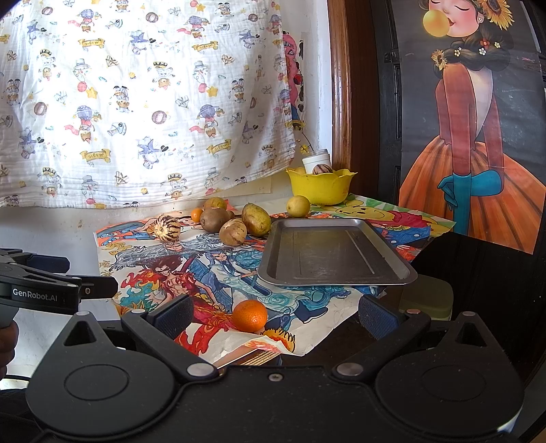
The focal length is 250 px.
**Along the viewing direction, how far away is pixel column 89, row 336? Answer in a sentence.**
The photo places pixel column 89, row 336 at a depth of 6.6 centimetres.

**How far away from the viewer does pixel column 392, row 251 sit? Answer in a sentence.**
In this image, the depth of pixel column 392, row 251 is roughly 36.0 centimetres.

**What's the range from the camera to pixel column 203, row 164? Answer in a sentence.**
From the lens, pixel column 203, row 164 is about 58.7 centimetres away.

